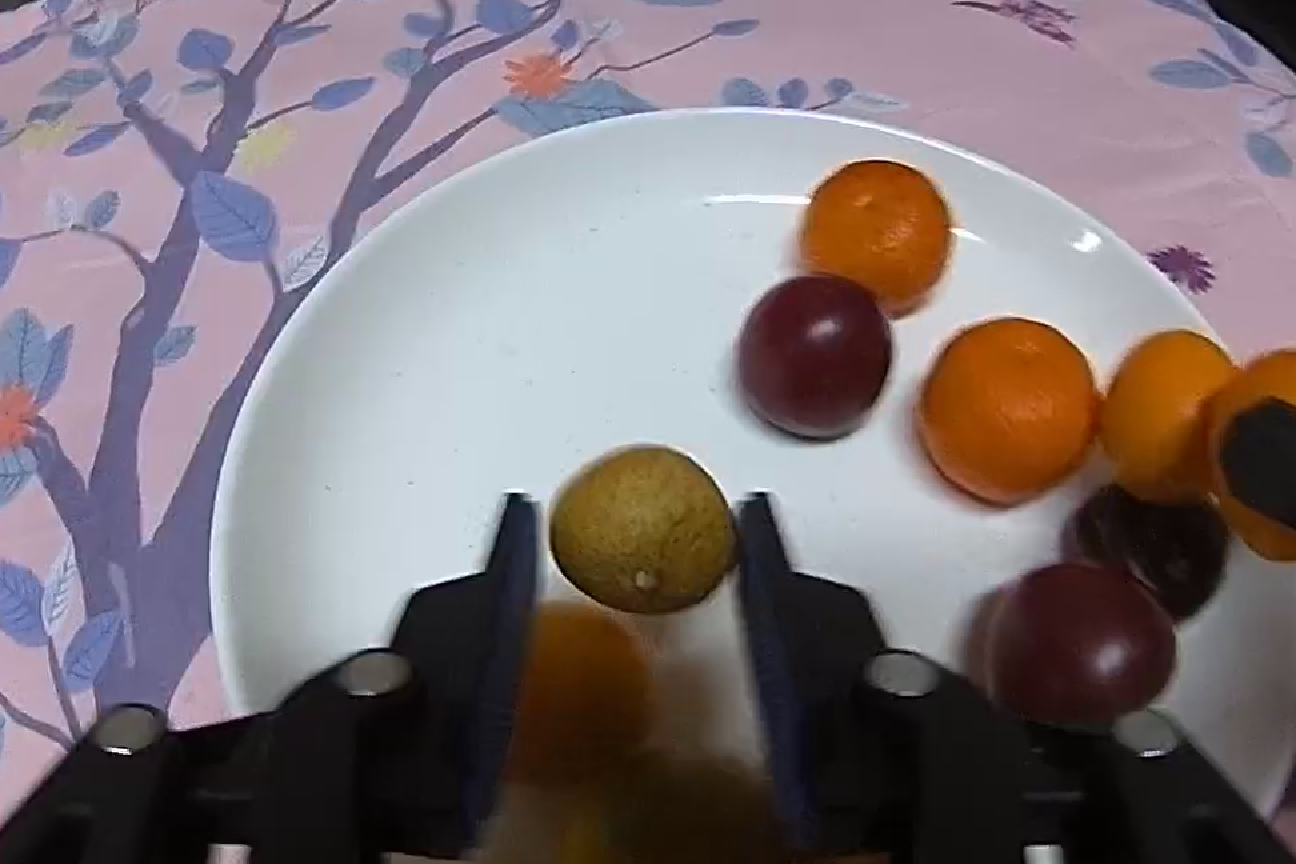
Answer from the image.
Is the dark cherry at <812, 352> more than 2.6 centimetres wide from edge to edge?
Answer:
Yes.
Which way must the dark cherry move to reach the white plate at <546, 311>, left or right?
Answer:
Left.
